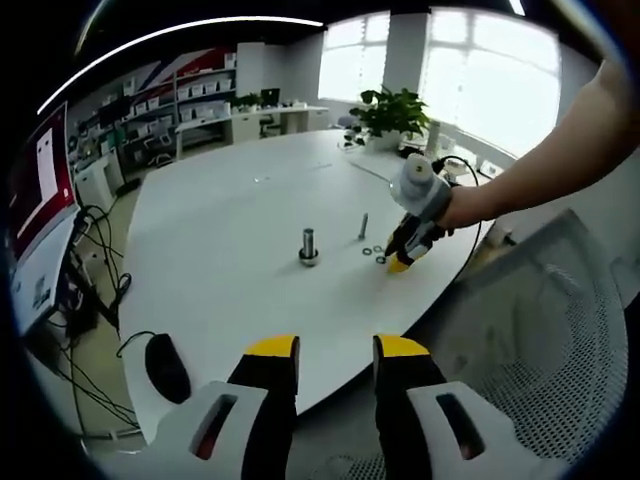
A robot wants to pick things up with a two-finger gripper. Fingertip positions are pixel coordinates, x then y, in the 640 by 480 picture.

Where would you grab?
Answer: [[295, 240], [323, 251]]

